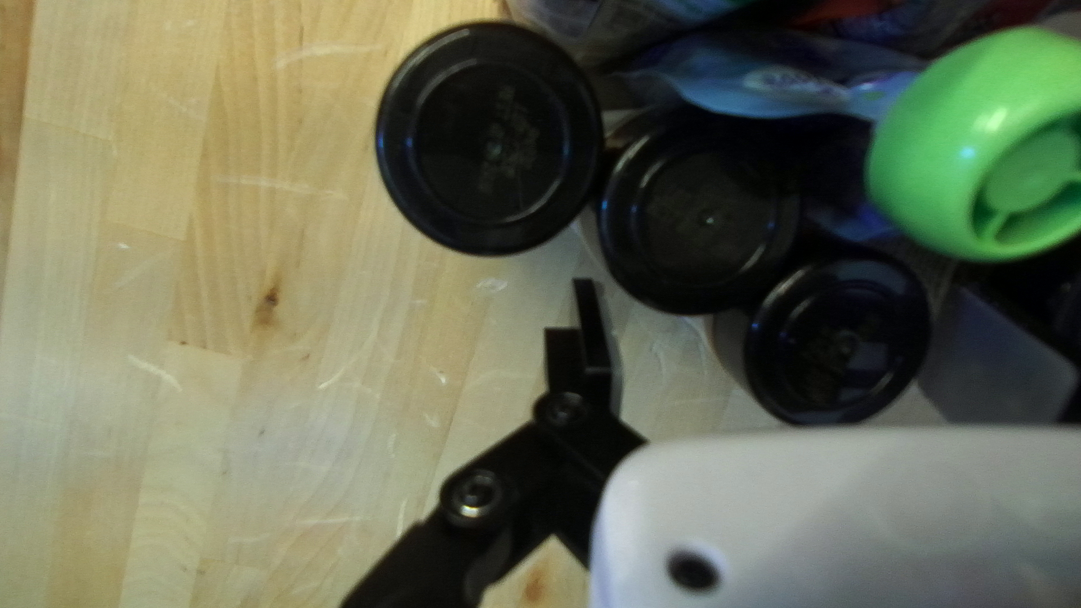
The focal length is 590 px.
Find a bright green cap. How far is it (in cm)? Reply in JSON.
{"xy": [969, 147], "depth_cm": 8.1}
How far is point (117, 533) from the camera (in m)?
0.25
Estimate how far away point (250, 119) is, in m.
0.21
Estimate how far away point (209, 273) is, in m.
0.22
